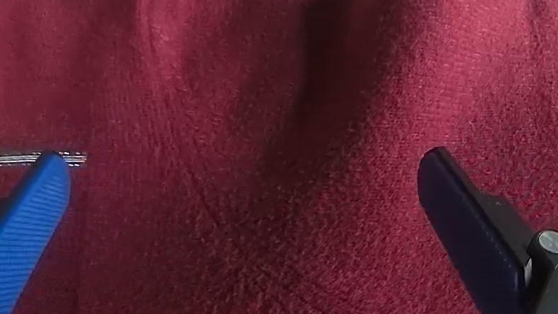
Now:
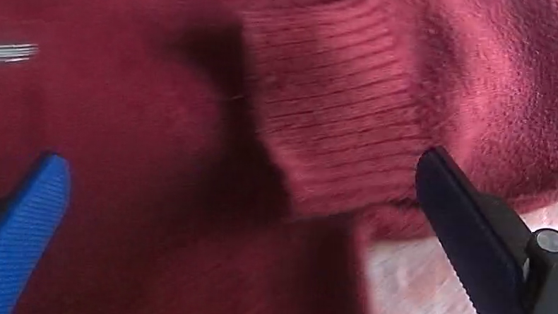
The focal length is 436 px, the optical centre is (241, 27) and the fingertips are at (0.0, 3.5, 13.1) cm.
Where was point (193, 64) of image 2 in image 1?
[224, 176]
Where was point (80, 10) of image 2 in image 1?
[130, 125]
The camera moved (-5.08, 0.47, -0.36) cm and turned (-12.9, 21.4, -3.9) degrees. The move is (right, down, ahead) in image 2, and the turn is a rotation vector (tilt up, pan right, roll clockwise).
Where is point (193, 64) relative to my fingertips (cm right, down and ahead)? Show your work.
In image 1: (224, 176)
Lens distortion: small
With the camera's turn undone = (224, 176) rotated by (12.9, -21.4, 3.9) degrees = (48, 73)
Shift in x = 48 - 193 = -145 px
Pixels from centre = 48 - 241 = -193 px
Depth = (focal length * move right - pixels from centre * move ahead) / shift = (436 * (-5.08) - (-193) * (-0.36)) / (-145) = (-2214.88 - 69.48) / (-145) = -2284.36 / (-145) = 15.8 cm
Right of the camera = (x - centre x) * depth / focal length = (193 - 241) * 15.8 / 436 = -1.7 cm
Down from the camera = (y - centre y) * depth / focal length = (64 - 27) * 15.8 / 436 = 1.3 cm
Offset = (right, down, depth) - fingertips = (-1.7, 1.3, 15.8) - (0.0, 3.5, 13.1) = (-1.7, -2.2, 2.7) cm
Would closing now pinch that exact spot? no
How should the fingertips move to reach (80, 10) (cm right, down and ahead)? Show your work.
In image 1: (130, 125)
Lens distortion: small
With the camera's turn undone = (130, 125) rotated by (12.9, -21.4, 3.9) degrees = (-71, 18)
Shift in x = -71 - 80 = -151 px
Pixels from centre = -71 - 241 = -312 px
Depth = (focal length * move right - pixels from centre * move ahead) / shift = (436 * (-5.08) - (-312) * (-0.36)) / (-151) = (-2214.88 - 112.32) / (-151) = -2327.2 / (-151) = 15.4 cm
Right of the camera ~ -6.0 cm
Down from the camera ~ -0.6 cm
Offset = (right, down, depth) - fingertips = (-6.0, -0.6, 15.4) - (0.0, 3.5, 13.1) = (-6.0, -4.1, 2.3) cm
Would closing now pinch that exact spot? no
